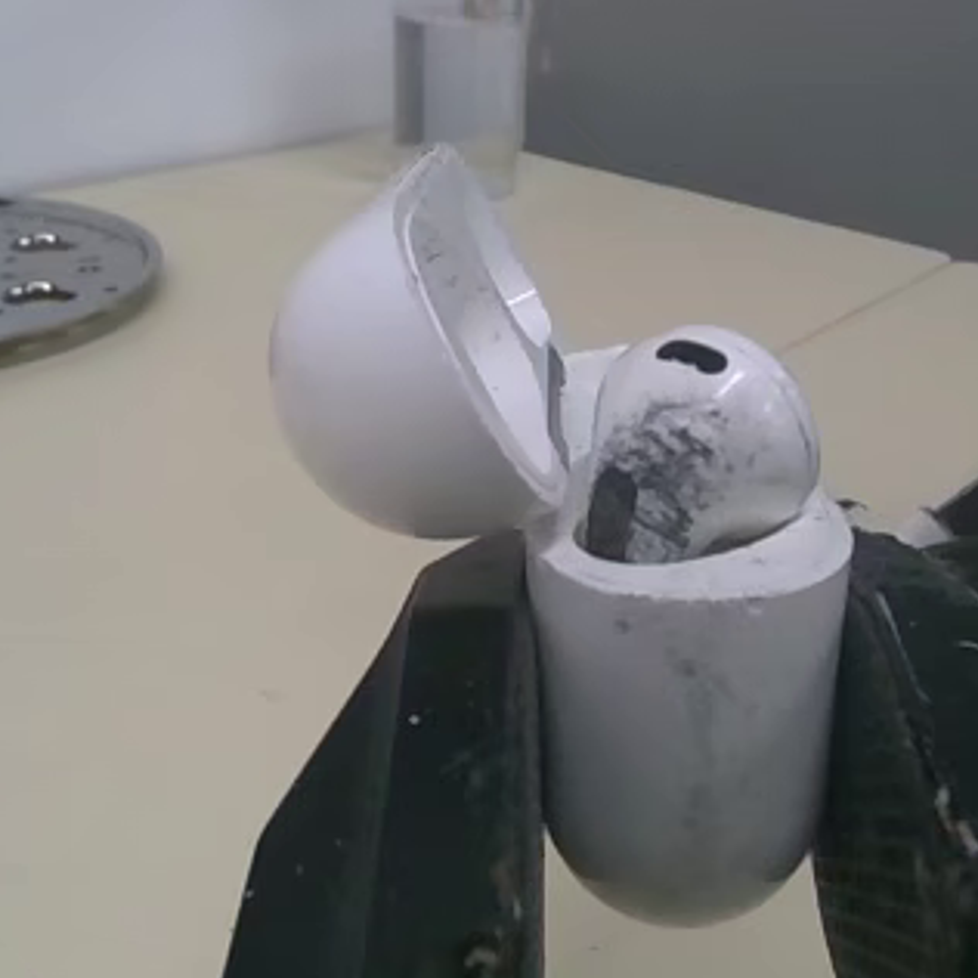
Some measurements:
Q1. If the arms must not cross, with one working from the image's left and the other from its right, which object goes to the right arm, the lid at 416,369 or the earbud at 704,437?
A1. the earbud

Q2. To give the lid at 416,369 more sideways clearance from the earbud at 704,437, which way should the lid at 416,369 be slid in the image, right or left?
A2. left

